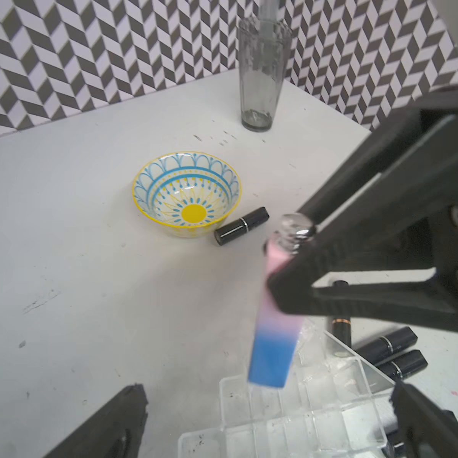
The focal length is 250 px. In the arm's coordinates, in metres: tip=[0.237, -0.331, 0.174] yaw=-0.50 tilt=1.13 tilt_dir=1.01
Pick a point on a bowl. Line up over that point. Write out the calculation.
Bowl: at (165, 178)
Where the gripper would land: (235, 429)
Error right in the image: about -0.102 m
Error up in the image: about 0.243 m
Image right, in the arm's axes = (cos(yaw), sin(yaw)) = (cos(-0.50), sin(-0.50)) = (0.878, -0.479)
Image up, in the arm's axes = (-sin(yaw), cos(yaw)) = (0.479, 0.878)
Move = error right * image right + error up * image up = -0.102 * (0.878, -0.479) + 0.243 * (0.479, 0.878) = (0.027, 0.262) m
Target = tip + move = (0.237, -0.331) + (0.027, 0.262) = (0.264, -0.069) m
Length of the move = sqrt(0.027^2 + 0.262^2) = 0.263 m
Already lined up (within 0.02 m)? 0.263 >= 0.02, so no
